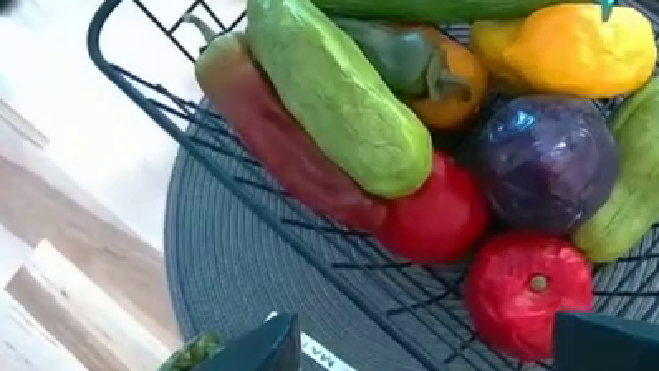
If a gradient fades the image to black at its top edge, which of the lemon at pixel (x=568, y=45) or the red fruit at pixel (x=527, y=292) would be dimmed more? -> the lemon
Using screen coordinates where y increases downward, is the dy needed to move a cursor from the cucumber at pixel (x=338, y=81) to the red fruit at pixel (x=527, y=292) positive or negative? -> positive
Would a robot that believes the cucumber at pixel (x=338, y=81) is further right than the lemon at pixel (x=568, y=45) in this view be mistaken? -> yes
If a perception system reported the red fruit at pixel (x=527, y=292)'s side relative to the gripper in the camera view with left and right swapped by a bug, which side would it report, left or right? -> left
Tap the cucumber at pixel (x=338, y=81) on its side farthest from the lemon at pixel (x=568, y=45). Does it scoot right or left as the camera sees it? -> right
To slip past the red fruit at pixel (x=527, y=292) without contact, should the gripper travel along the left or right part of the frame? -> left
